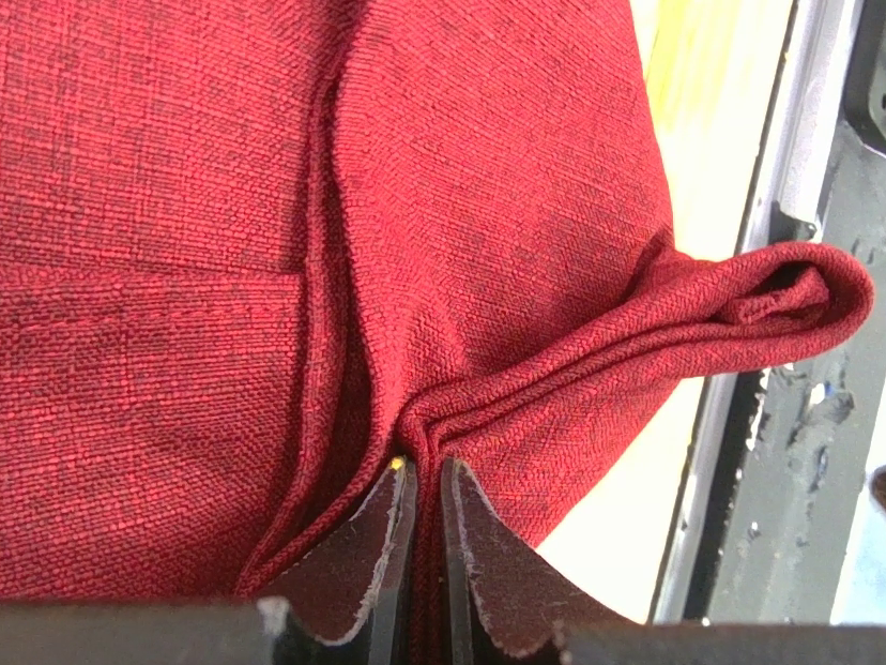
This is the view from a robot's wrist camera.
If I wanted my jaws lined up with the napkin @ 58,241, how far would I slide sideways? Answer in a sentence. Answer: That's 5.6 centimeters left.
